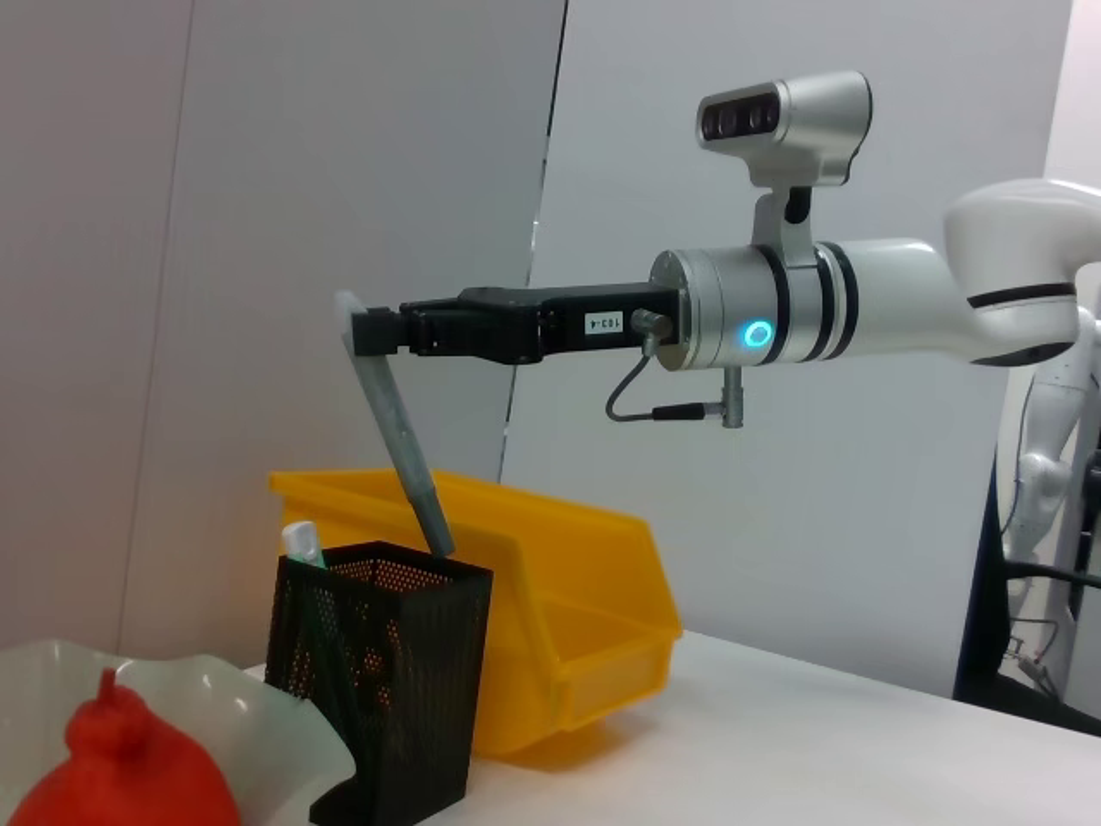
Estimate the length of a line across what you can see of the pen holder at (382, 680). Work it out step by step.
Real size ≈ 9.6 cm
Edge pixels: (266, 673), (478, 698)
Size in the image = √((478 - 266)² + (698 - 673)²) = 213 px
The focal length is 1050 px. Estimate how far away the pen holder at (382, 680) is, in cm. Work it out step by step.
Depth = focal length × real size / size in the image = 1050 × 9.6 / 213 = 47.3 cm
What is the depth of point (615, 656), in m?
0.548
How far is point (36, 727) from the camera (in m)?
0.440
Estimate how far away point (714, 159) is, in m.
0.862
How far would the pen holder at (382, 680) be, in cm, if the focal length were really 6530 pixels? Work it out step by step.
Depth = focal length × real size / size in the image = 6530 × 9.6 / 213 = 294.3 cm
